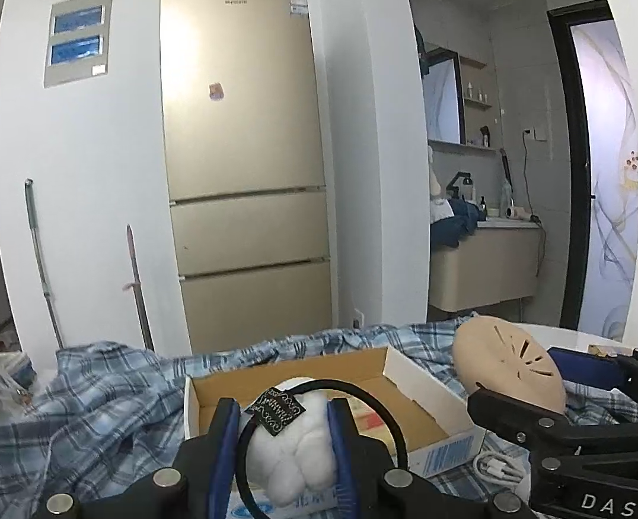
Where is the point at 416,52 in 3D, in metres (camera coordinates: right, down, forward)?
(0.434, -0.906, 1.362)

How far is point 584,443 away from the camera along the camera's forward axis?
9.7 centimetres

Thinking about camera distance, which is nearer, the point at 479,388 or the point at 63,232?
the point at 479,388

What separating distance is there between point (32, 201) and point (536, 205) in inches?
106.81

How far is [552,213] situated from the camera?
1.844m

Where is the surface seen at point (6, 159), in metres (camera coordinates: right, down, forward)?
(-1.430, -0.549, 1.202)

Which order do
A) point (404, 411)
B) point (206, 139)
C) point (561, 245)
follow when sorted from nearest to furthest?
point (404, 411) < point (206, 139) < point (561, 245)

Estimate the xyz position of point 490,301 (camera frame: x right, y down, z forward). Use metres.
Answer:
(0.870, 0.187, 1.697)

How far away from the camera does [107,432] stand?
277 millimetres

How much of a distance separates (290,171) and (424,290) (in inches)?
30.87

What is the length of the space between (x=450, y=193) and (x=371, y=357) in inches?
70.24

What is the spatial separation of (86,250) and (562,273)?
2.522 m

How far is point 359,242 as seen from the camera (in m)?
1.626

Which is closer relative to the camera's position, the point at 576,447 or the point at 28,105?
the point at 576,447

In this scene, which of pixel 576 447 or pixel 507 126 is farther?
pixel 507 126

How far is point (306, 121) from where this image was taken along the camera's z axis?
3.875 ft

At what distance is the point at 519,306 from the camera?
212.5 cm

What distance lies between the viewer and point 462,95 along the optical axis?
1.929 m

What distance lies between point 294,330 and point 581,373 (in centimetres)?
115.4

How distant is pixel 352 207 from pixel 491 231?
0.666 m

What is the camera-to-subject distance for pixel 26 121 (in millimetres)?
1214

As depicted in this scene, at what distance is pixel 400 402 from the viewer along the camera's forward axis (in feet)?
1.211

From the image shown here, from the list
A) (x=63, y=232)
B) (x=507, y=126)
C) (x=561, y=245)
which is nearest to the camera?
(x=63, y=232)
